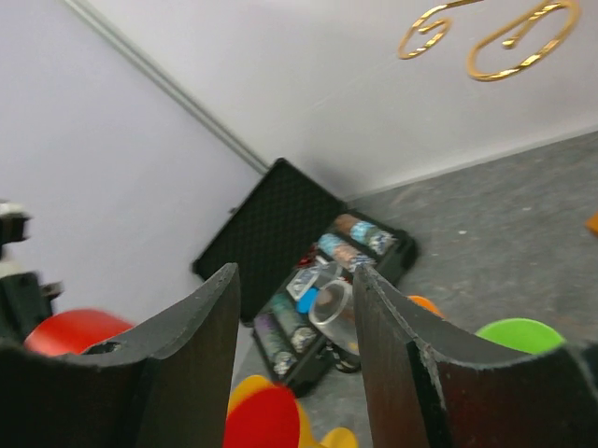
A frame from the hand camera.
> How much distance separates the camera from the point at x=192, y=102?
~96.0cm
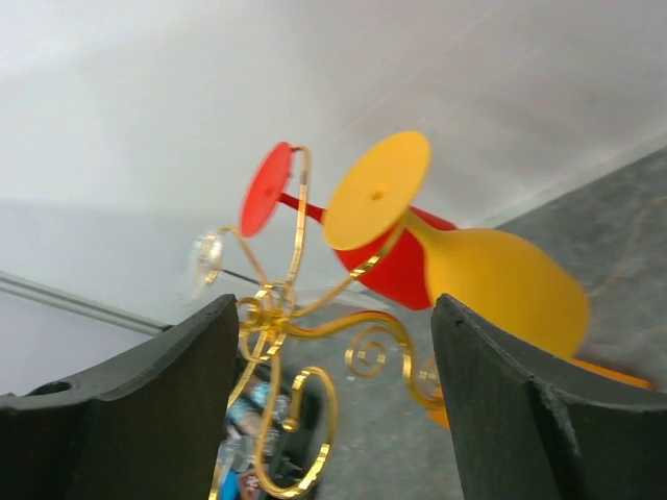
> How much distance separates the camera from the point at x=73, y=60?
~47.7cm
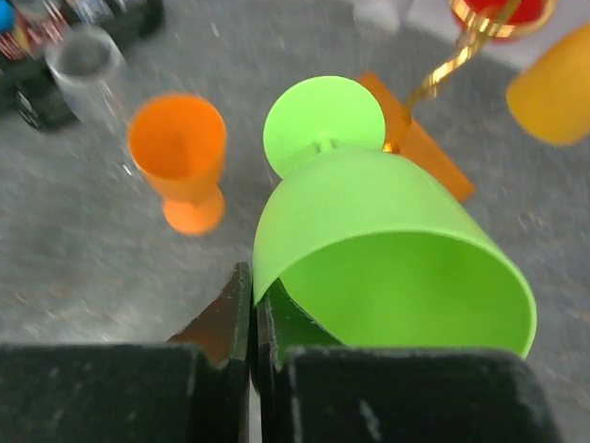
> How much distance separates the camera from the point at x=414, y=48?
~62.0cm
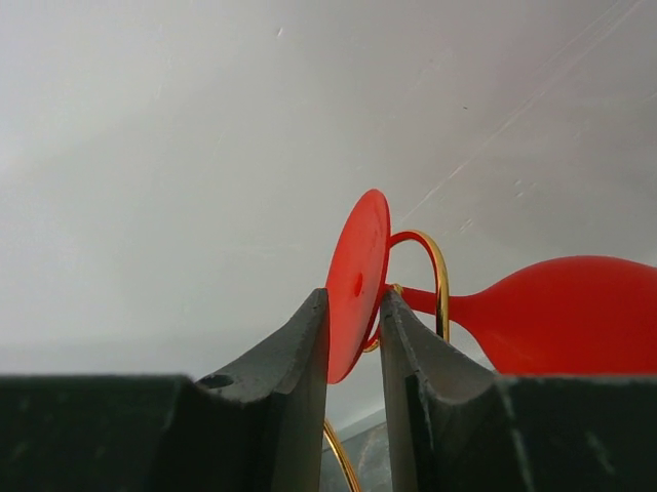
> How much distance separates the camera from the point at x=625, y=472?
~2.9cm
